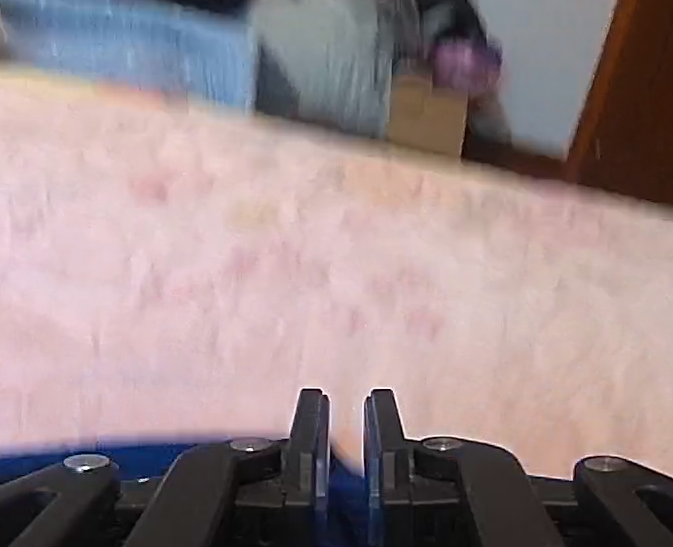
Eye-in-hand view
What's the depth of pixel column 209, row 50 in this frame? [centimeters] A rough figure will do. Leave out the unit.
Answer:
77
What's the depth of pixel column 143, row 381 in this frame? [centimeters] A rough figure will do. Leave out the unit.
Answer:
31
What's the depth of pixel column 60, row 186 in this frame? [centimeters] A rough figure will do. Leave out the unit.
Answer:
43
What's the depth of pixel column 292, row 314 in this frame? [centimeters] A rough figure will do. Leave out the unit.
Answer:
38
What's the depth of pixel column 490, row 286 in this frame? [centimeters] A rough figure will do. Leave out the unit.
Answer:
44
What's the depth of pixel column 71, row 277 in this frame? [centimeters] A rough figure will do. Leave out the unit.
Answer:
36
